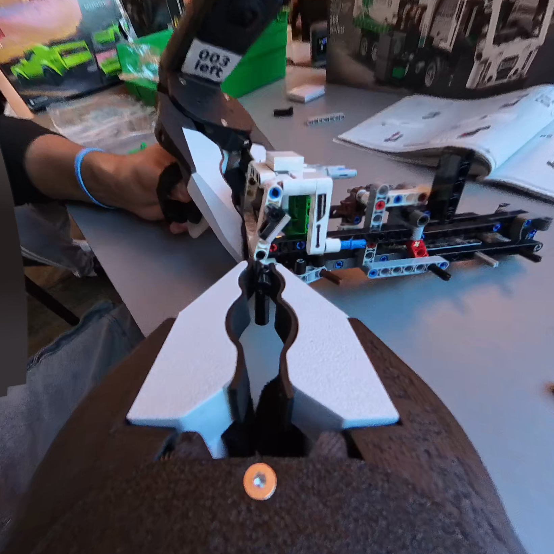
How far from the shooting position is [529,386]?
0.502 feet

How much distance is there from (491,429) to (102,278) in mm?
1506

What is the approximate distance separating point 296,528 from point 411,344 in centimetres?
15.8

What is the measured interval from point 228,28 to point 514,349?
0.895ft

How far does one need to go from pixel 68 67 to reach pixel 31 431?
68.6 centimetres

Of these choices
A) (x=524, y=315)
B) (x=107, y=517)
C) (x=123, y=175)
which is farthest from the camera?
(x=123, y=175)

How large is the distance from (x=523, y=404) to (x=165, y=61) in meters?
0.324

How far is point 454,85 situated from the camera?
404 mm

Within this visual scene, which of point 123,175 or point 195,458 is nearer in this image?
point 195,458

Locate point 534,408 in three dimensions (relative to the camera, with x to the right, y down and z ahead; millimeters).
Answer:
(134, 70, 145)

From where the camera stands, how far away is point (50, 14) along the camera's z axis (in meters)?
0.527

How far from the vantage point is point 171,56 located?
0.689 feet

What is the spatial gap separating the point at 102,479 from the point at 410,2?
571 mm

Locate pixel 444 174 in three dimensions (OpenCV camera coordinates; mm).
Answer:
(93, -56, 162)

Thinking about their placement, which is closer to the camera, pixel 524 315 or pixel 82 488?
pixel 82 488

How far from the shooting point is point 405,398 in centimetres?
6.8

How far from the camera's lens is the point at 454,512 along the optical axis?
1.87 inches

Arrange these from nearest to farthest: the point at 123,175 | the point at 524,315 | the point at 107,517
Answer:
the point at 107,517 < the point at 524,315 < the point at 123,175

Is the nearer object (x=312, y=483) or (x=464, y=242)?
(x=312, y=483)

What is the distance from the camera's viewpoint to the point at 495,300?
0.192m

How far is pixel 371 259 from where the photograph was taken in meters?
0.177

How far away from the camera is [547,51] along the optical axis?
0.327m

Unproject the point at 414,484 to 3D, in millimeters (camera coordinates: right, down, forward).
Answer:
(26, 40, 51)
